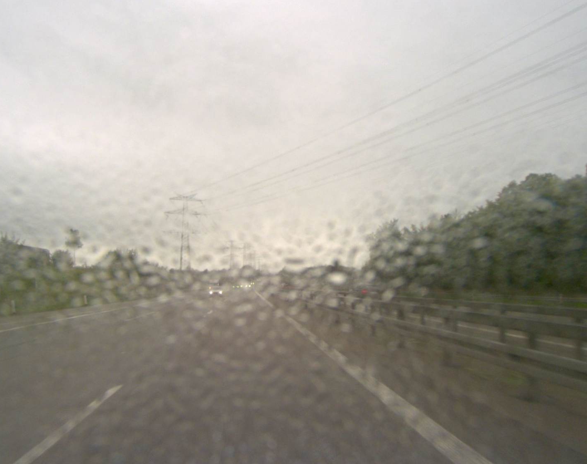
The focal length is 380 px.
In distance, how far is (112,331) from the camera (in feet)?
43.6

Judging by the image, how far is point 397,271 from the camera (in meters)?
75.3

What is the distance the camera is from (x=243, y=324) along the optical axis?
50.3 ft

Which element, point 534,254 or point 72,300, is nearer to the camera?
point 72,300

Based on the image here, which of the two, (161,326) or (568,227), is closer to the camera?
(161,326)

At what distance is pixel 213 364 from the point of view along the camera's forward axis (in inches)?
293

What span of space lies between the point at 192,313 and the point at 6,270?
18.1 m

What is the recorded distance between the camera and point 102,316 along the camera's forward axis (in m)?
20.6

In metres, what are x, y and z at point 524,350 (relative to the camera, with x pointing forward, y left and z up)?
(9.61, -5.46, -2.91)

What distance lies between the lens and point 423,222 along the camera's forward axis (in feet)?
231

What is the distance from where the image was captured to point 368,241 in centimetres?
8291

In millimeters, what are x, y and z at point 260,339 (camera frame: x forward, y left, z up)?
(11068, 1059, -3260)

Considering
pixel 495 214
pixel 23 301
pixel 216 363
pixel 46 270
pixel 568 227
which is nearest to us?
pixel 216 363

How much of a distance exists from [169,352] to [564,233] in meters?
45.2

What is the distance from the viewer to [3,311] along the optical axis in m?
25.9

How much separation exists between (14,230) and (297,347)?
30223 mm

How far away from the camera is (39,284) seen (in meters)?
34.2

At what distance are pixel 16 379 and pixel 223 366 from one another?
156 inches

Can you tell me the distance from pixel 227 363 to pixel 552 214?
150ft

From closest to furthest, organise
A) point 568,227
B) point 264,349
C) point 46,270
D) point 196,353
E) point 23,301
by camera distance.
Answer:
point 196,353 → point 264,349 → point 23,301 → point 46,270 → point 568,227

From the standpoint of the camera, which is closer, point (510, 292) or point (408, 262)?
point (510, 292)

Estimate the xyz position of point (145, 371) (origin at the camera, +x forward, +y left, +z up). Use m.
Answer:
(6.80, 2.94, -2.73)

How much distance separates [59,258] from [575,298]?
204 feet
